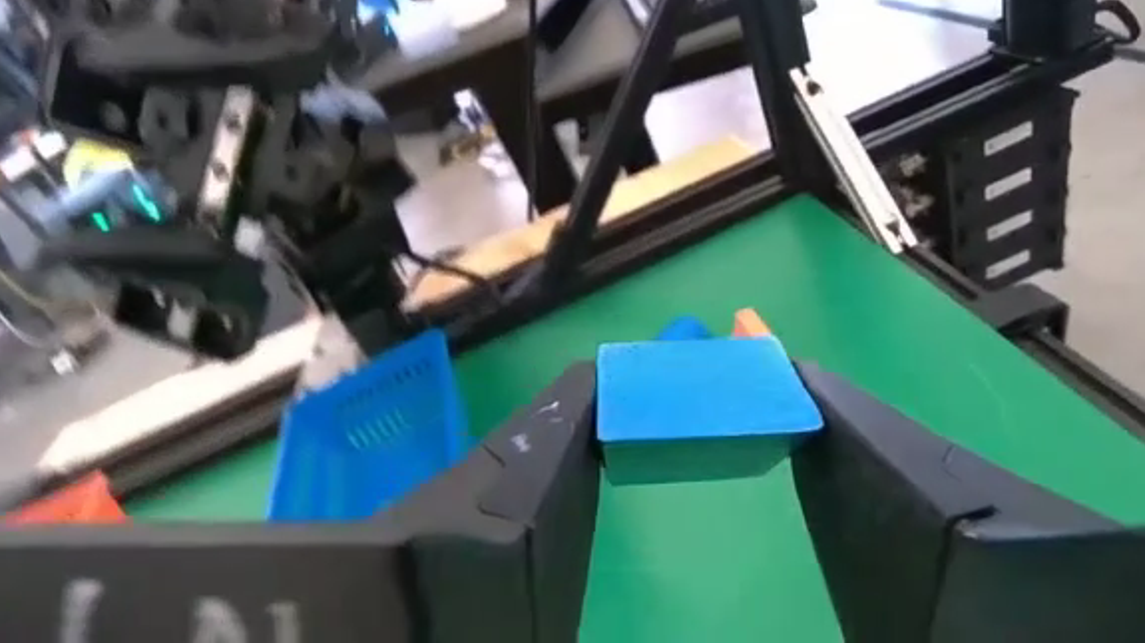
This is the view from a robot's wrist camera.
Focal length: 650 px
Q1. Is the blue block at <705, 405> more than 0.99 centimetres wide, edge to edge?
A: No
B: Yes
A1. B

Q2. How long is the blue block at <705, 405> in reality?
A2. 3.1 centimetres

